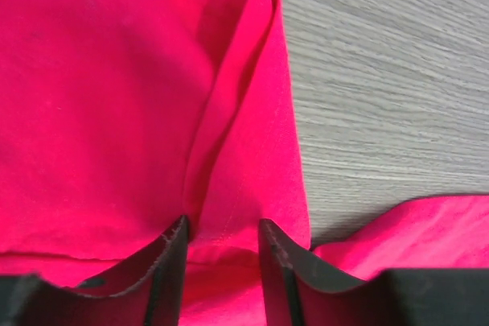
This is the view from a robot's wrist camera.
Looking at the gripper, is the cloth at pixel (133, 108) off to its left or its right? left
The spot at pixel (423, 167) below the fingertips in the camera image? no
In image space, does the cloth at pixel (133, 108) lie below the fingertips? no
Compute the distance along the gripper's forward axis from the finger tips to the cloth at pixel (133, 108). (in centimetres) 1.9 centimetres
